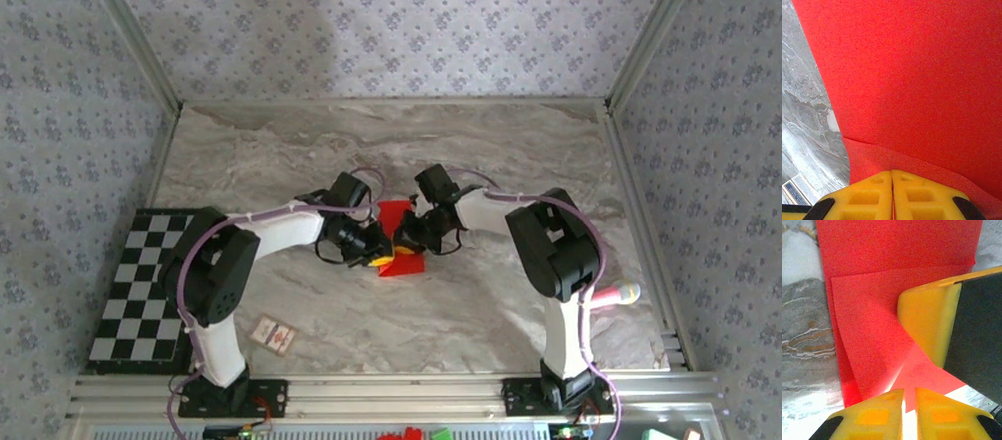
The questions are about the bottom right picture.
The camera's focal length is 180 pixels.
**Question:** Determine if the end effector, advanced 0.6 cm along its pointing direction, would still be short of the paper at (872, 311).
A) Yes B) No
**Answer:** A

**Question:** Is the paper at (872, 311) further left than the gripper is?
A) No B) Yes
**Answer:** B

